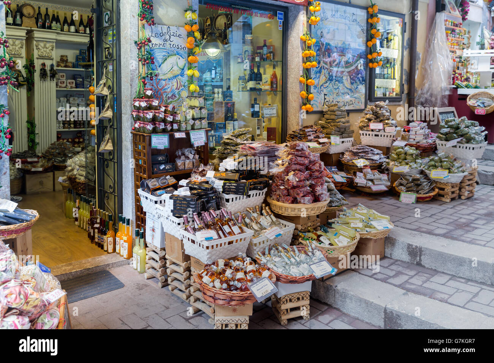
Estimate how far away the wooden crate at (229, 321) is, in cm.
333.4
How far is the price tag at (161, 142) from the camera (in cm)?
441.0
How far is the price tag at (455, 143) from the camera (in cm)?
646.5
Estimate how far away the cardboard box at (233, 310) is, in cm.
331.8
